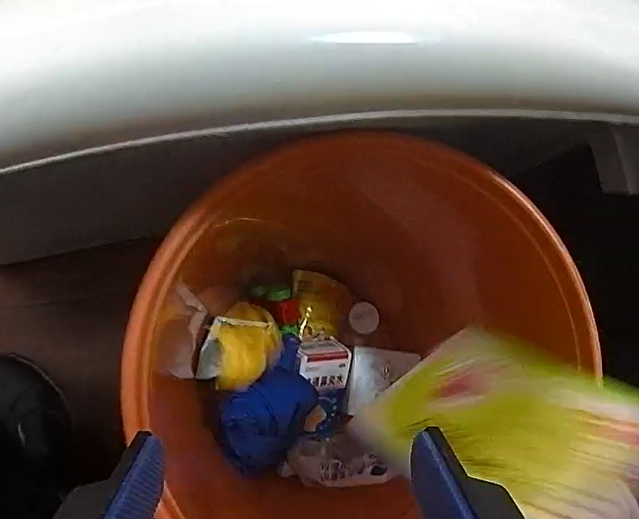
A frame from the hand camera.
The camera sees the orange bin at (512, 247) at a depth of 10.3 in.
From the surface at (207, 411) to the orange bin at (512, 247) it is 10.1 in.
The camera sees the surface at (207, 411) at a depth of 14.6 in.
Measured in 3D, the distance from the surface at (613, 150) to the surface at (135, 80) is 18.2 in.
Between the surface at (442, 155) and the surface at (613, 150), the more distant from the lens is the surface at (613, 150).
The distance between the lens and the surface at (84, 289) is 18.4 in.
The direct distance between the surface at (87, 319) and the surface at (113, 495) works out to 16.7 in.
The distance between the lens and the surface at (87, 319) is 18.1 in.
